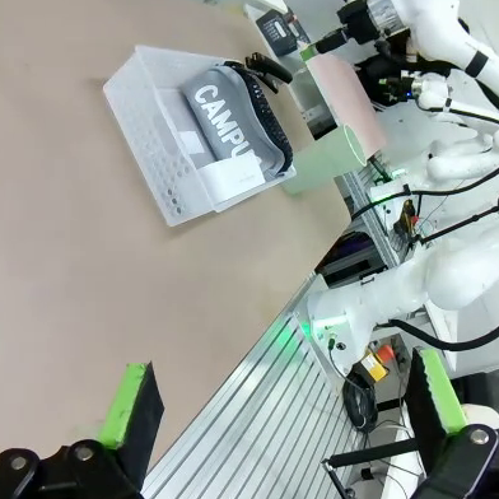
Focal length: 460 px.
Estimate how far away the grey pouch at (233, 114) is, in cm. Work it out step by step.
Physical size ≈ 18.8 cm
Edges: (211, 68), (266, 180)
Apparent size = √((266 - 211)² + (180 - 68)²) = 125 px
Depth = focal length × physical size / apparent size = 460 × 18.8 / 125 = 69.2 cm
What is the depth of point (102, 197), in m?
0.470
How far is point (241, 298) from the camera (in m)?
0.613
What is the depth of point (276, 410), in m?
0.819
